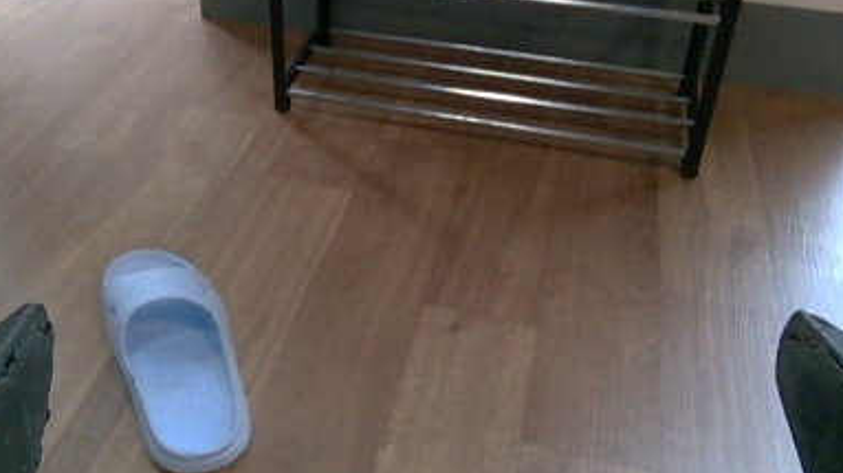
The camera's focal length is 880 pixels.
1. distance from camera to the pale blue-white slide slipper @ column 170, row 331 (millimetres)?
It's about 790 mm away.
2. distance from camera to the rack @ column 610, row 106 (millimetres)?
It's about 1145 mm away.
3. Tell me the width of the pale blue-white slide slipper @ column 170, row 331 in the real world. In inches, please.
My estimate is 4 in.
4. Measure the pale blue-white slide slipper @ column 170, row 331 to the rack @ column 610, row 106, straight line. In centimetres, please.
Close to 65 cm.
